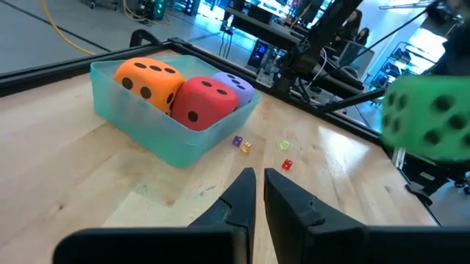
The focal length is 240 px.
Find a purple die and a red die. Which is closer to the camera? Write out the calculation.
Purple die: pixel (237, 140), depth ≈ 41.5 cm
Red die: pixel (206, 100), depth ≈ 33.6 cm
Comparison: 33.6 < 41.5
Answer: red die
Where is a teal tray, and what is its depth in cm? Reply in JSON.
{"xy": [180, 144], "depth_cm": 29.5}
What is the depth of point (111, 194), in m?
0.245
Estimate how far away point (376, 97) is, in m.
0.675
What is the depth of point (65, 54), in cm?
226.9
